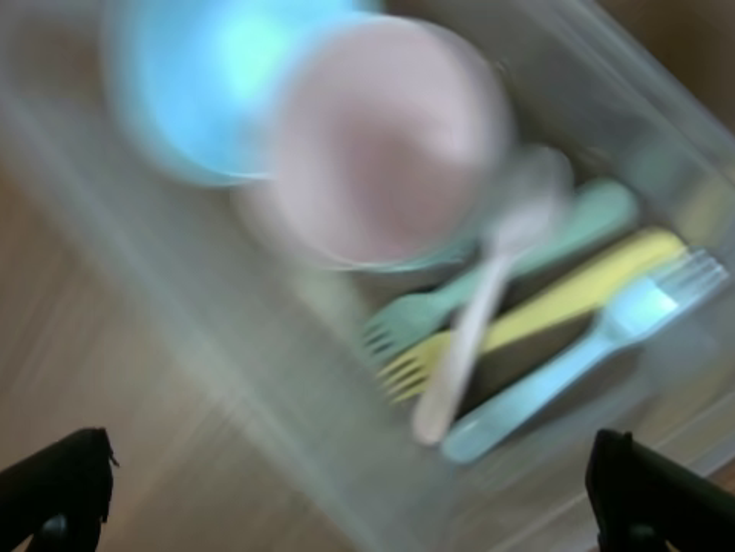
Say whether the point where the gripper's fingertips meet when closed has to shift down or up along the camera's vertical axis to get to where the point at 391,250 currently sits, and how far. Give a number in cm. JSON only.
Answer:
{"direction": "up", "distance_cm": 4.1}

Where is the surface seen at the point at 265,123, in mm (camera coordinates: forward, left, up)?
(141, 29, 43)

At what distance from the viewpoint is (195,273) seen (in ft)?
0.979

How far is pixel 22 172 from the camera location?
1.061 feet

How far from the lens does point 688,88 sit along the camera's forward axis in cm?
21.4

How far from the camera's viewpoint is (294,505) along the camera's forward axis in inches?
12.08

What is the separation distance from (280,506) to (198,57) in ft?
0.865

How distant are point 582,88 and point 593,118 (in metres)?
0.014

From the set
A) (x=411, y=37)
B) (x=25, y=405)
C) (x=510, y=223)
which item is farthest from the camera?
(x=25, y=405)

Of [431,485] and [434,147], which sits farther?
[431,485]

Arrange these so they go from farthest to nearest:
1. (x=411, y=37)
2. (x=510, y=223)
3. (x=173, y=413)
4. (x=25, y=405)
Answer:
(x=25, y=405) → (x=173, y=413) → (x=510, y=223) → (x=411, y=37)

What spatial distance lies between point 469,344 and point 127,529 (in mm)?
291

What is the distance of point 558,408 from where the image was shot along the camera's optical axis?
25.3 centimetres

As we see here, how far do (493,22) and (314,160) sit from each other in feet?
0.473

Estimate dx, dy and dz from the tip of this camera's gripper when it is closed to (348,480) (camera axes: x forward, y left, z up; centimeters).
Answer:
(19.8, 0.8, -8.7)

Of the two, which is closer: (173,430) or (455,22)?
(455,22)

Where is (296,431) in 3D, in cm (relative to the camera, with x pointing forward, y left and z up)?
(29.7, 4.3, -9.3)

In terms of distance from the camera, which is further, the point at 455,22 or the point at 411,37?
the point at 455,22

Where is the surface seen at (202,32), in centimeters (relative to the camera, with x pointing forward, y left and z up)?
(24.2, 8.1, 12.0)

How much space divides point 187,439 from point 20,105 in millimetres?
243

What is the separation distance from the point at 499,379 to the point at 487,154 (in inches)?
6.05

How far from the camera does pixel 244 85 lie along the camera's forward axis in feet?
0.817

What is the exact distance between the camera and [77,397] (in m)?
0.343

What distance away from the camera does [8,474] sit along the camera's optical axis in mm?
70

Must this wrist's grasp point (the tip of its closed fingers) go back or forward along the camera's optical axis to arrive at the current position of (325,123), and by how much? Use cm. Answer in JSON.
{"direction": "forward", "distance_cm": 4.2}

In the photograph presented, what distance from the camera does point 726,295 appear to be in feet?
0.733

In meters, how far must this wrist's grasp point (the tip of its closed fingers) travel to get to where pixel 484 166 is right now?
0.081
